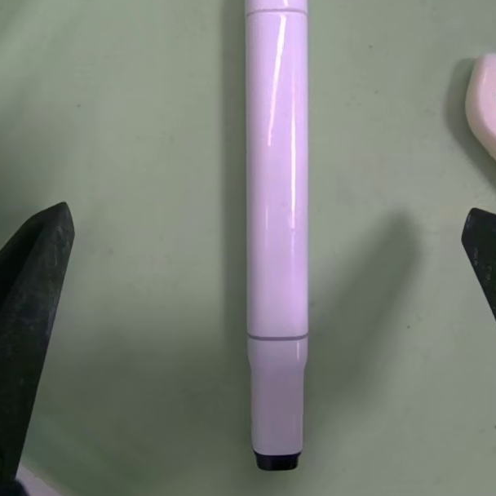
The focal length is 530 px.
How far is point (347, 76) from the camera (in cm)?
14.2
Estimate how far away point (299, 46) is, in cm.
12.9
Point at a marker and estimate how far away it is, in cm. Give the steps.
Position in the image: (277, 213)
Edges: (246, 207), (307, 207)
Size in pixels = 307 − 246 = 61 px
Physical size ≈ 1.6 cm
Distance from the camera = focal length × physical size ÷ size in pixels = 530 × 1.6 ÷ 61 = 13.9 cm
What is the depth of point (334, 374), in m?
0.149
